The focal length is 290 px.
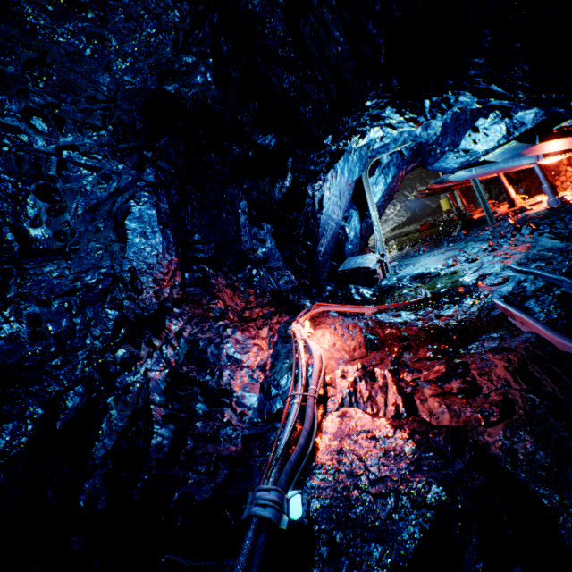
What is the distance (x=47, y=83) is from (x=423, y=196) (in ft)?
62.2

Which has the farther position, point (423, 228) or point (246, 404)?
point (423, 228)

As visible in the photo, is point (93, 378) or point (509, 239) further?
point (509, 239)

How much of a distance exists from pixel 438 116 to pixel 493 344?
13.4ft

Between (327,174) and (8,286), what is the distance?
22.5 feet

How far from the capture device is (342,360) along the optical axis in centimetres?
399

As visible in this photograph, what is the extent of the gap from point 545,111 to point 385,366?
191 inches

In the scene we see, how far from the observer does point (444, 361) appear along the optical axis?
343cm

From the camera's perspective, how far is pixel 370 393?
3.19 meters

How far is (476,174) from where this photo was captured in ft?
28.7

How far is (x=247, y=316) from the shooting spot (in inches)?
211

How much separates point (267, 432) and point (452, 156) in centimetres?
894

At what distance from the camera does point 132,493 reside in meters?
2.27

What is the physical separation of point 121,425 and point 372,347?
11.1 feet

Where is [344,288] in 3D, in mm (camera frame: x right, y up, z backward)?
(1607, -61, -7852)

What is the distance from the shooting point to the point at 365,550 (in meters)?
1.45

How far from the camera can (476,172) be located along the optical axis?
8.30 meters

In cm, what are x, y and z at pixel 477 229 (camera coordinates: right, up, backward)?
(689, 204, -1028)

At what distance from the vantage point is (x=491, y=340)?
3.53 meters

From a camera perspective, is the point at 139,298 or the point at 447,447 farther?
the point at 139,298

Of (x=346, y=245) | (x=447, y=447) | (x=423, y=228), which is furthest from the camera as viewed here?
(x=423, y=228)

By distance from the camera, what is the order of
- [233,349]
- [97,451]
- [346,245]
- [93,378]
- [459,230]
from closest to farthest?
[97,451], [93,378], [233,349], [346,245], [459,230]

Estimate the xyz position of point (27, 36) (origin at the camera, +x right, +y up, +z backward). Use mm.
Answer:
(-1798, 1736, -1987)
